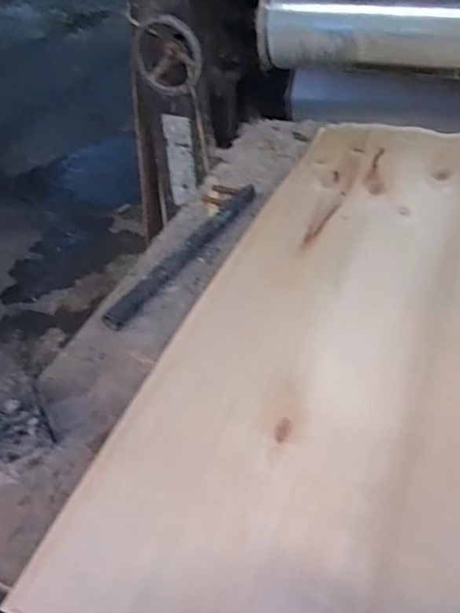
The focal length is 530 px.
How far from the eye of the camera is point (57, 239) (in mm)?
2404

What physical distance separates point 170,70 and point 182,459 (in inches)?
35.07

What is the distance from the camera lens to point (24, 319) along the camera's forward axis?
1.981 m

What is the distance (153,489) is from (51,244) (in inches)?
77.45

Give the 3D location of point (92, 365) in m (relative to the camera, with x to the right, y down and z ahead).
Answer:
(-0.212, 0.091, 0.817)

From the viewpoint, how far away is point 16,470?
69.5 cm

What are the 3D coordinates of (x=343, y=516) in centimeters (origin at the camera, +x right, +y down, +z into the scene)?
(12.6, 23.3, 57.6)

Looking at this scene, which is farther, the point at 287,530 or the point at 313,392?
the point at 313,392

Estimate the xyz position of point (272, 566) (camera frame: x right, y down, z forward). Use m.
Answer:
(0.044, 0.272, 0.541)

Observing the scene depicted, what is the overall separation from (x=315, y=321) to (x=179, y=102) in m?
0.740

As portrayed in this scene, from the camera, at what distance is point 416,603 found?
0.505 metres

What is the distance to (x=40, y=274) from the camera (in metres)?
2.310

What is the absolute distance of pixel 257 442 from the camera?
654 mm

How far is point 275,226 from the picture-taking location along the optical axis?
0.979 m

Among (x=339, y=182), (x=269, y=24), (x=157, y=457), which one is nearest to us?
(x=157, y=457)

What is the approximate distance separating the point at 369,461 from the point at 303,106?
1.121m

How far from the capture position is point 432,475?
1.955 ft

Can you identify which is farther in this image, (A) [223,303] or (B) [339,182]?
(B) [339,182]

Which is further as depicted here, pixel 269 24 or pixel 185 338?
pixel 269 24

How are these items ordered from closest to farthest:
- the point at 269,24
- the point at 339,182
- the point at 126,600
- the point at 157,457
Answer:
1. the point at 126,600
2. the point at 157,457
3. the point at 339,182
4. the point at 269,24

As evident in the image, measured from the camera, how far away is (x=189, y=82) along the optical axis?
1.186 meters

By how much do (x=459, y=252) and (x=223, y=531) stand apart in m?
0.594

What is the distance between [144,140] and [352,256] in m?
0.741
